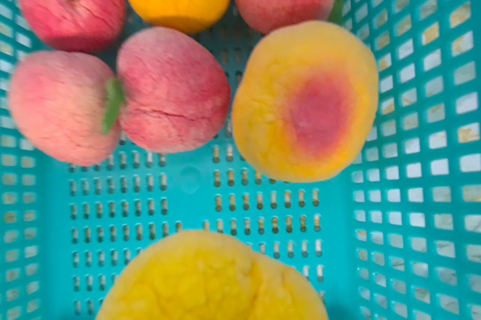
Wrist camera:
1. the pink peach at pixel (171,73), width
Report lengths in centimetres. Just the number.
5.6
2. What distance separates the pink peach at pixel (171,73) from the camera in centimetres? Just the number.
15.0
